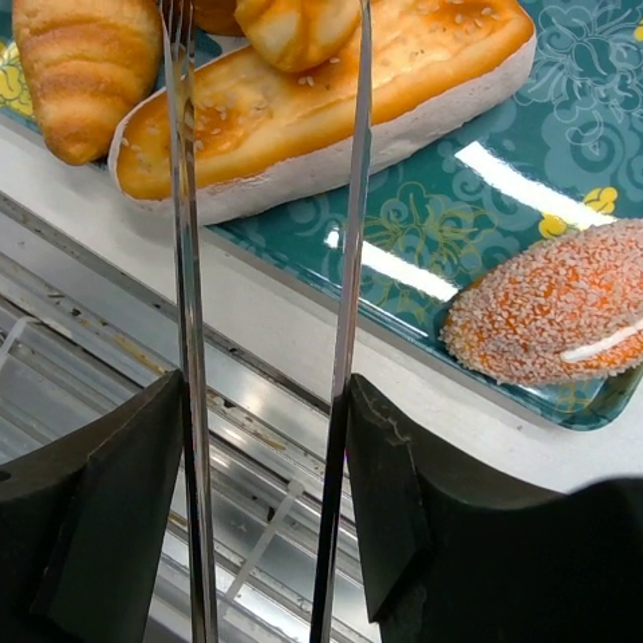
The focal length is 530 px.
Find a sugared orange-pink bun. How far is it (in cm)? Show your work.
Pixel: (579, 288)
Edge pixels: (552, 240), (588, 378)
Size in the image = √((588 - 552)² + (378 - 240)²) = 143 px
Real size ≈ 6.0 cm
Distance = focal length × real size / size in the image = 530 × 6.0 / 143 = 22.2 cm
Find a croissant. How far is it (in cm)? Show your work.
Pixel: (91, 52)
Edge pixels: (27, 82), (153, 82)
Size in the image = 153 - 27 = 126 px
Real size ≈ 5.8 cm
Distance = focal length × real size / size in the image = 530 × 5.8 / 126 = 24.4 cm
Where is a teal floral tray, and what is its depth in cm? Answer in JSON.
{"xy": [606, 133], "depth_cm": 26.5}
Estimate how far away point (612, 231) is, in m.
0.217
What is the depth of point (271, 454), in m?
0.269
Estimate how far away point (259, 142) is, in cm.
22.4
